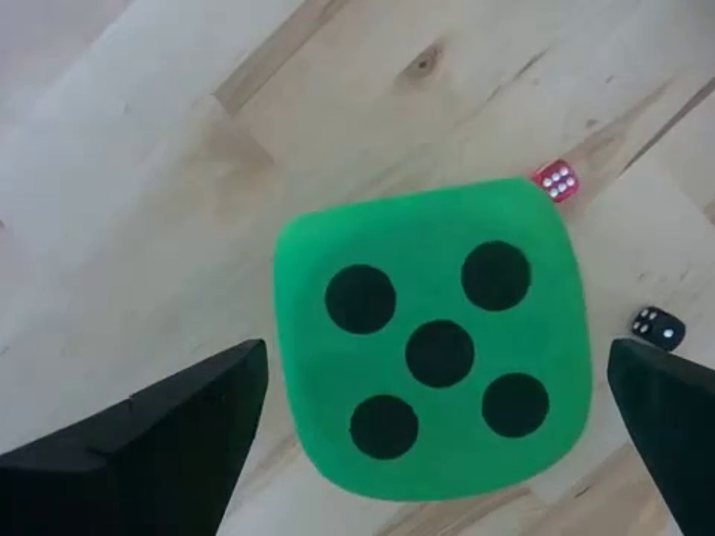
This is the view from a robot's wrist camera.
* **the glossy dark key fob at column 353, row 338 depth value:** glossy dark key fob not visible
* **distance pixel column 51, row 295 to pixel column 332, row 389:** 15 cm
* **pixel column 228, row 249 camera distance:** 20 cm
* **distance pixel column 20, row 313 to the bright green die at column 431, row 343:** 18 cm
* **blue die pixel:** blue die not found
